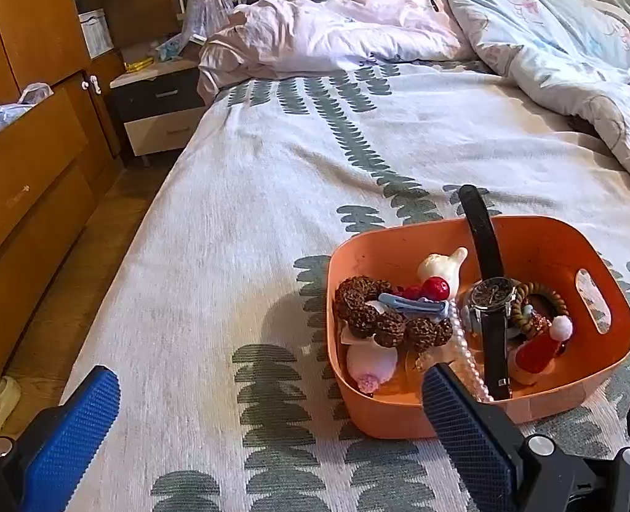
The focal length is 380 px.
How far does the orange basket seen at (589, 256) lie from the point of view of this shot? Roughly is fine. approx. 23 cm
What's nearer the camera in this picture, the nightstand seen at (157, 105) or the black-strapped watch seen at (492, 299)? the black-strapped watch
How far back from the lens is the point at (179, 5)? Roughly is fine. approx. 135 cm
Could you check which is nearer to the camera, the point at (87, 296) or the point at (114, 326)? the point at (114, 326)
